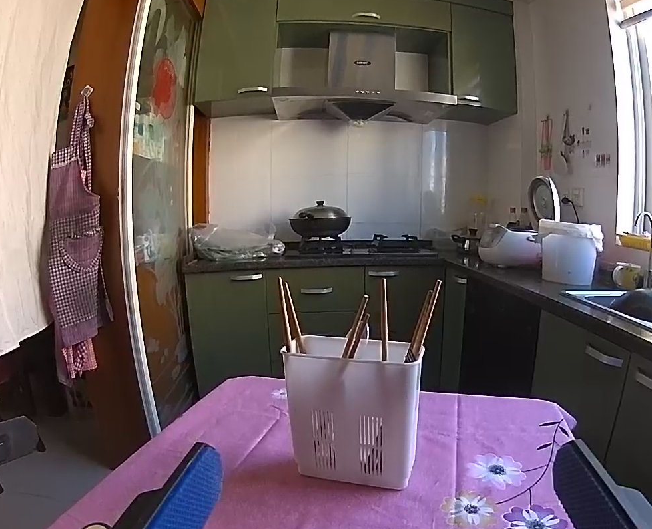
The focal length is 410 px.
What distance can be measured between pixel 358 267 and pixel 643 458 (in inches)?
59.00

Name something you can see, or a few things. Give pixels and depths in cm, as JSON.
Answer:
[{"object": "checked apron", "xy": [74, 256], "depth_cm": 125.8}, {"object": "lidded wok", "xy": [319, 220], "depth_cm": 207.0}]

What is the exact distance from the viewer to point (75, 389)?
1.97 m

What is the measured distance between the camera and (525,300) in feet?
3.86

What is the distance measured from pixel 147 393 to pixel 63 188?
2.697ft

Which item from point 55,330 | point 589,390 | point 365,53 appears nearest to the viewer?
point 589,390

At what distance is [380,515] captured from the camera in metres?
0.36

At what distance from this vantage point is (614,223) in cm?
140.1

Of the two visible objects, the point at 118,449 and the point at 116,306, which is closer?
the point at 116,306

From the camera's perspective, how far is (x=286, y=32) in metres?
2.09

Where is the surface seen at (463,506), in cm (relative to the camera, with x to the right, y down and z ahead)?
(14.2, 25.4, 36.2)

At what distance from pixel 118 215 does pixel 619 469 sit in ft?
5.44

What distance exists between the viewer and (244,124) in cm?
238.7

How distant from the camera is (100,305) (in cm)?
137.3

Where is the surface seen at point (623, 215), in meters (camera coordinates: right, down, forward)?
(1.209, -0.261, 1.378)

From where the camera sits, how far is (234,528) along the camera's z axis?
1.140 feet

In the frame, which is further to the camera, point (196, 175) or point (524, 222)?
point (196, 175)

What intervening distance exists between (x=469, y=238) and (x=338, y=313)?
84.1 cm
